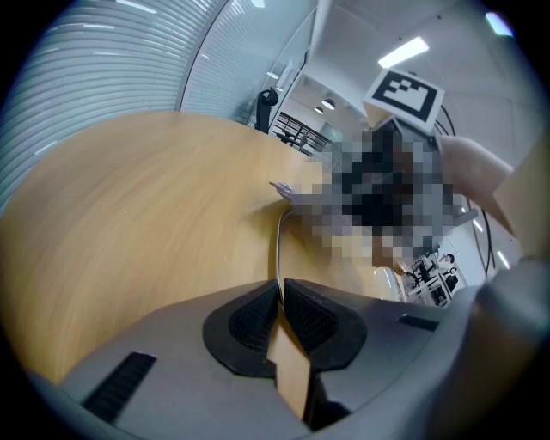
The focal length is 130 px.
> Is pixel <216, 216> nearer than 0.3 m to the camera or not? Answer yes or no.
Yes
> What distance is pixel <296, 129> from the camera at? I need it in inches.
122.2 in
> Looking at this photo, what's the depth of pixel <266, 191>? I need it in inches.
8.7 in
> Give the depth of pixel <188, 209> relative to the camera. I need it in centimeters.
12.7 cm
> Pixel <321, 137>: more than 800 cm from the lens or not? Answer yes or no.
No
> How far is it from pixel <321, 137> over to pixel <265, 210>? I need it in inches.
158.1 in
